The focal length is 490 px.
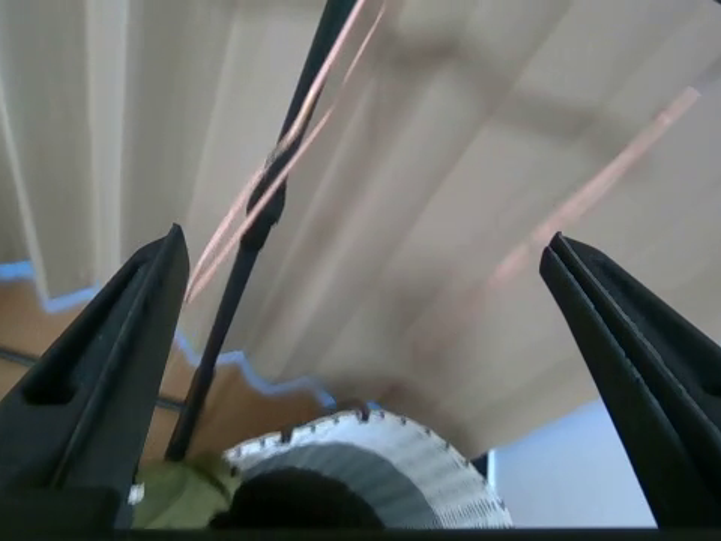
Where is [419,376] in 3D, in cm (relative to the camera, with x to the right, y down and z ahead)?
(13.1, 23.6, 109.6)

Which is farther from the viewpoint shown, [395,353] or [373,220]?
[395,353]

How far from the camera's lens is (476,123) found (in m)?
0.607

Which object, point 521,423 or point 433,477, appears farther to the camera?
point 521,423

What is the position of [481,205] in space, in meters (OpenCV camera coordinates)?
(0.172, -0.093, 0.708)

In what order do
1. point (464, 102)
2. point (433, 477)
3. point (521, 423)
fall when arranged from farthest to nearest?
point (521, 423) → point (433, 477) → point (464, 102)

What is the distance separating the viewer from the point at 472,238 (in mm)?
760

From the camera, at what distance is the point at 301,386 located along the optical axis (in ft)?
3.916

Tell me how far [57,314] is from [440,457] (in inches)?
34.42

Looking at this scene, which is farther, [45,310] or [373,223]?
[45,310]

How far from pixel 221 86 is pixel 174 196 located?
0.243m

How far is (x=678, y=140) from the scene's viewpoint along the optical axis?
58.7 cm

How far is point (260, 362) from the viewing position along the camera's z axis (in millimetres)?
1144

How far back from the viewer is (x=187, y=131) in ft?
2.345

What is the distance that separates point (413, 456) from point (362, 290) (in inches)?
11.82

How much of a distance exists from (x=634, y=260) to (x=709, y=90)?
27.2cm

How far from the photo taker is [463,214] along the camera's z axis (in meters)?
0.725

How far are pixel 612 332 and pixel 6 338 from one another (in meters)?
1.186

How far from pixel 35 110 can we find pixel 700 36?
0.853m

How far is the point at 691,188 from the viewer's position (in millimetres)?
635

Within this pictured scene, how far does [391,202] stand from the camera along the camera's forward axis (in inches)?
28.12

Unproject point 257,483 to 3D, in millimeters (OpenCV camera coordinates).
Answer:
(-196, 406, 921)

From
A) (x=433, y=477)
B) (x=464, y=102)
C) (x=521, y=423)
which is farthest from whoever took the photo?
(x=521, y=423)
